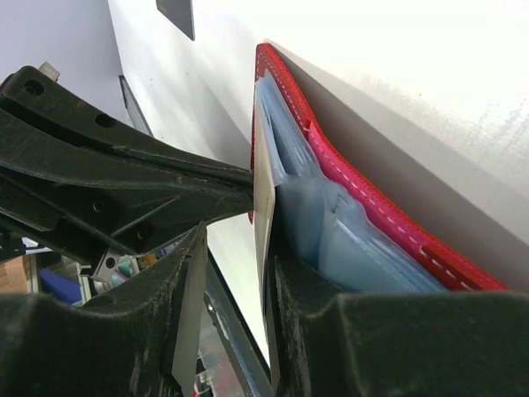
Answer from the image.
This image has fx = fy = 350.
If the image were mirrored left to right before planning, on which side, left or right, would the card holder near column 455, row 272 appear?
1: right 2: left
-> 2
If the robot kept only the right half of the image, would the part of the card holder near column 455, row 272 still be visible?
1: no 2: yes
-> 2
